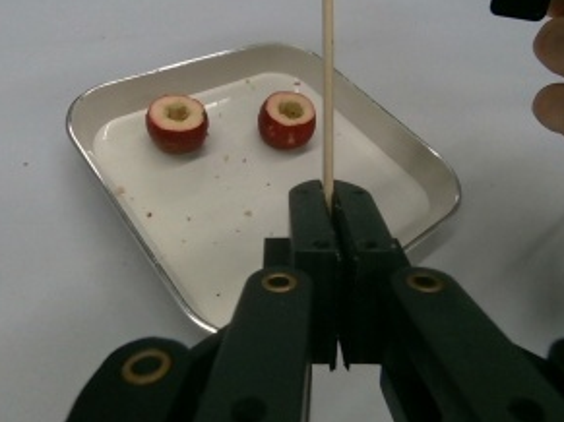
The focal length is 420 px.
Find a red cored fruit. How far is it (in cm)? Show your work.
Location: (287, 109)
Edge pixels: (286, 91), (286, 148)
Span in pixels = 148 − 91 = 57 px
True span ≈ 3.1 cm
Distance = focal length × true span ÷ span in pixels = 420 × 3.1 ÷ 57 = 22.8 cm
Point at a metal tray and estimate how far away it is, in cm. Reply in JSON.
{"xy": [200, 202], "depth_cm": 19.1}
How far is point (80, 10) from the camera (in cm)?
27.7
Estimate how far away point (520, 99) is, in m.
0.308
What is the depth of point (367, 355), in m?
0.077
